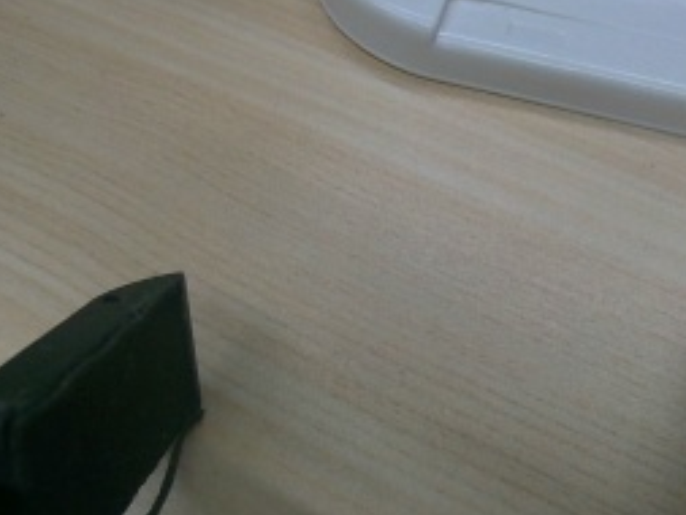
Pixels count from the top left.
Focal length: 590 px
From the lens, the surface at (448, 483) is about 4 inches away.
The vector from the surface at (155, 386) to the surface at (74, 296) has a length of 2 inches.
The straight-line distance between the surface at (646, 188) and the surface at (448, 483) is 3 inches.
From the camera's viewpoint, the closer of the surface at (494, 39) and the surface at (155, 386) is the surface at (155, 386).
In this image, the depth of the surface at (74, 296) is roughly 4 inches.
